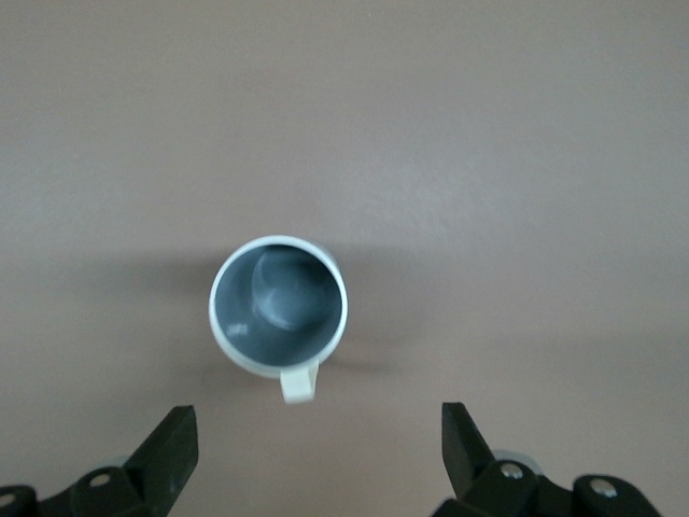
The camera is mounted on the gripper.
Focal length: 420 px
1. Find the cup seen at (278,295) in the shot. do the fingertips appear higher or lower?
lower
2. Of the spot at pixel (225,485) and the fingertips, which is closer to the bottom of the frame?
the spot at pixel (225,485)
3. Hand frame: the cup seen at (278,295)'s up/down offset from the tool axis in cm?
1.1 cm up
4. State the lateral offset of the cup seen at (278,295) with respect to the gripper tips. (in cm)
4.3 cm to the left
